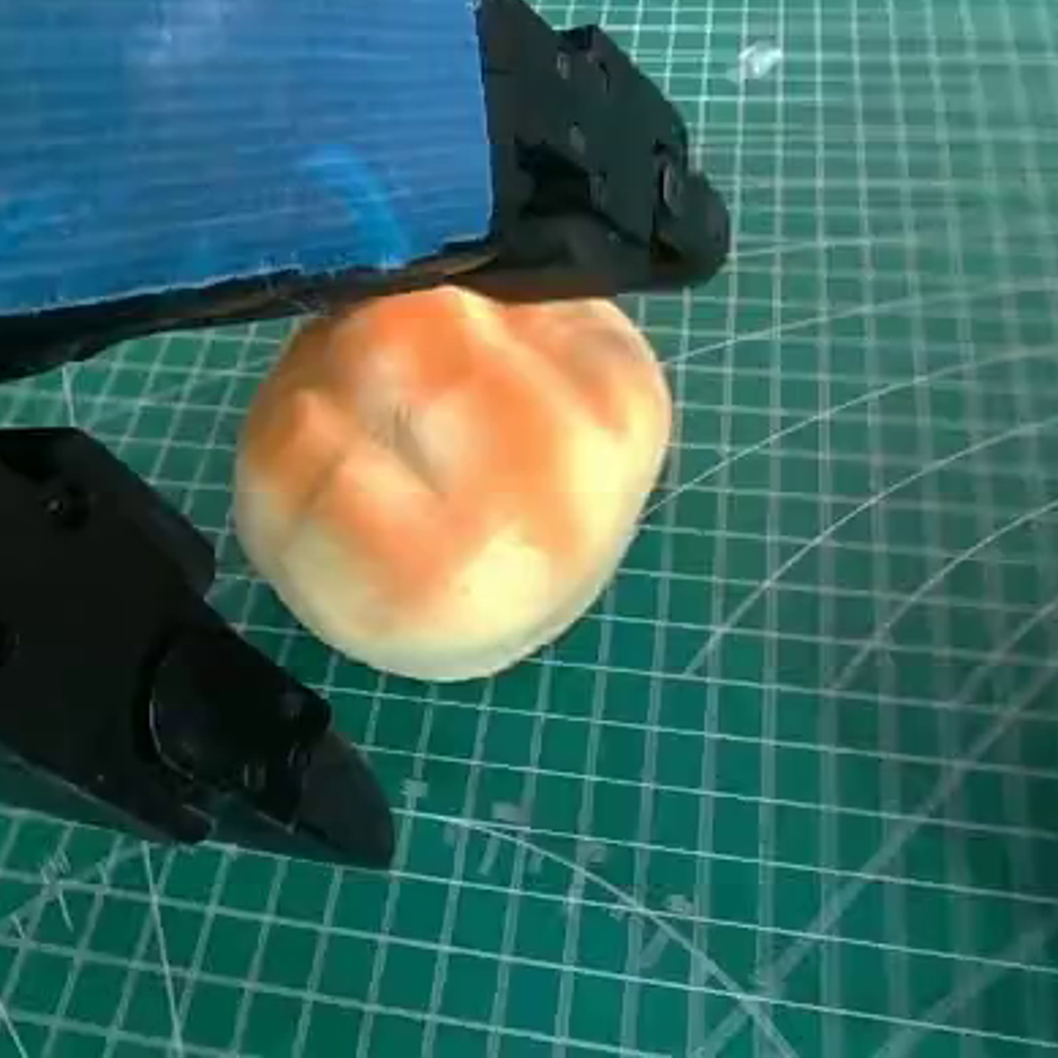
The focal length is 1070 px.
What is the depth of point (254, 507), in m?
0.168
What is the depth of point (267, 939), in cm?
16.6
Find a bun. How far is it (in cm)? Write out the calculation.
Location: (450, 471)
Edges: (238, 466), (644, 501)
Span in the image = √((644 - 238)² + (501 - 466)²) = 408 px
Real span ≈ 6.6 cm
Distance = focal length · real span / span in the image = 1070 · 6.6 / 408 = 17.3 cm
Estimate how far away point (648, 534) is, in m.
0.201
